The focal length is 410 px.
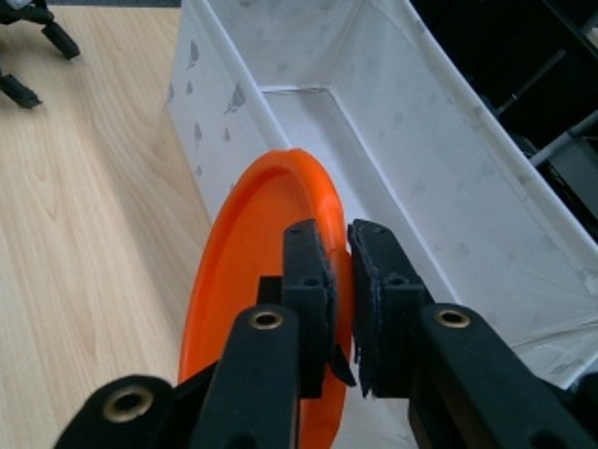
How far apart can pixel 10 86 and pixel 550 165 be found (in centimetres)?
185.9

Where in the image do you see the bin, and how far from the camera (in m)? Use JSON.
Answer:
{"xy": [428, 159], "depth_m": 0.528}

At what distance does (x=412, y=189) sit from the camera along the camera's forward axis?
0.561m

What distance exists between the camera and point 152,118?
50.9 cm

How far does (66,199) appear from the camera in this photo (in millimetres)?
419

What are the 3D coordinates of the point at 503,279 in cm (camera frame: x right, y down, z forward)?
(24.2, 6.5, 47.7)

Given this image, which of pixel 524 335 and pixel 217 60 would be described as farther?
pixel 524 335

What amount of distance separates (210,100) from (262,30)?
0.177 meters

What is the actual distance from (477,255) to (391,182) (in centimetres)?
15.9

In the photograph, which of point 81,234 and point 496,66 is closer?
point 81,234

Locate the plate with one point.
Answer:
[243,281]

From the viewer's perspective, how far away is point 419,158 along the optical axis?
0.540 m

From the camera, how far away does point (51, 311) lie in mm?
365

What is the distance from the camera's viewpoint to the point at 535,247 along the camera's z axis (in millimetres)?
439

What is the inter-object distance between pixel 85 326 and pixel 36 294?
0.052m

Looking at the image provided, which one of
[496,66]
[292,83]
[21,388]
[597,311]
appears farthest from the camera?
[496,66]

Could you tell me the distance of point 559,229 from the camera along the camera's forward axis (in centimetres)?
41.1

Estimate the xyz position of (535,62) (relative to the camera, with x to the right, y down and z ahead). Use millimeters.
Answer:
(1101, -753, 1869)

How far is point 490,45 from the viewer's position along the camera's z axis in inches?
75.63
